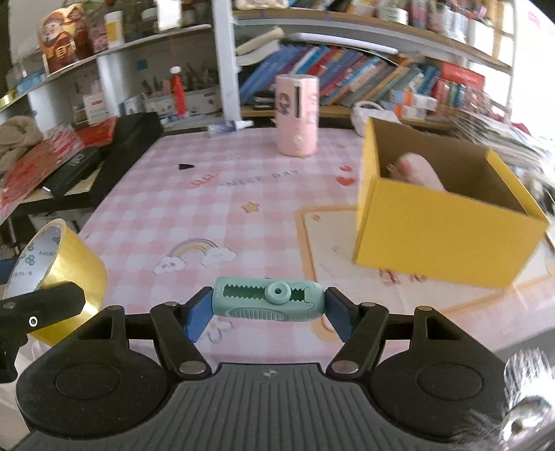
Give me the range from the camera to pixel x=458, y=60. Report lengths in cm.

65.6 cm

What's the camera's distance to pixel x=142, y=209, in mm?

398 mm

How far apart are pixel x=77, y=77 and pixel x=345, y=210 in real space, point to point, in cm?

119.9 cm

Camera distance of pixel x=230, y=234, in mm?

343 mm

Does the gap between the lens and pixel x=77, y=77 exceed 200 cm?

no

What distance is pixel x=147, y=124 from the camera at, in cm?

61.3 cm

